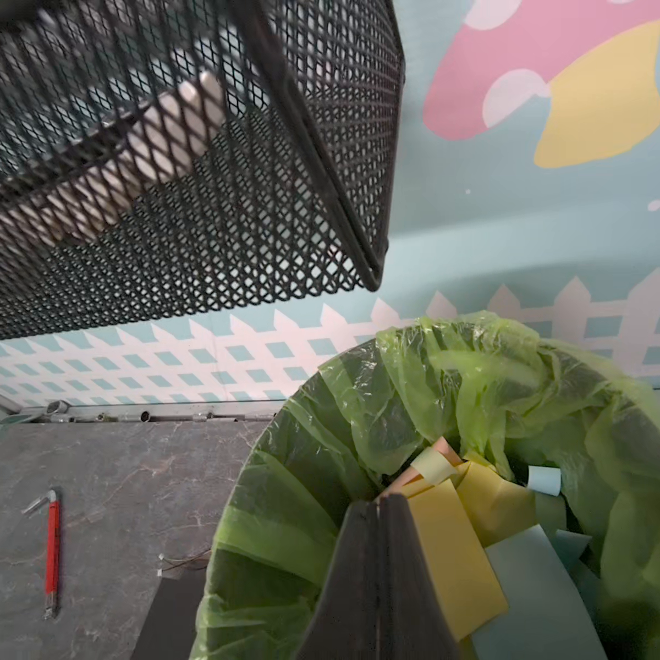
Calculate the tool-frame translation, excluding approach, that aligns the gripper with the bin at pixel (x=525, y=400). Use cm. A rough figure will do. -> 8 centimeters right, 4 centimeters down
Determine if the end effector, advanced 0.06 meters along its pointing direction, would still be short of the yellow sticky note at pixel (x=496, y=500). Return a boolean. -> true
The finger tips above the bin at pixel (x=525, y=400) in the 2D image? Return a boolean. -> false
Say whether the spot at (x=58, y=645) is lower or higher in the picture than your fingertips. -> lower
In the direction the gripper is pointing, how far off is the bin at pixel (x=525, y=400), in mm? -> around 102 millimeters
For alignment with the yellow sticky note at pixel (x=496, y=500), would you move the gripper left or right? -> right
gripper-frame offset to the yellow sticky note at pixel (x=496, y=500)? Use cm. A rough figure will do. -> 8 centimeters right, 13 centimeters down, 11 centimeters forward
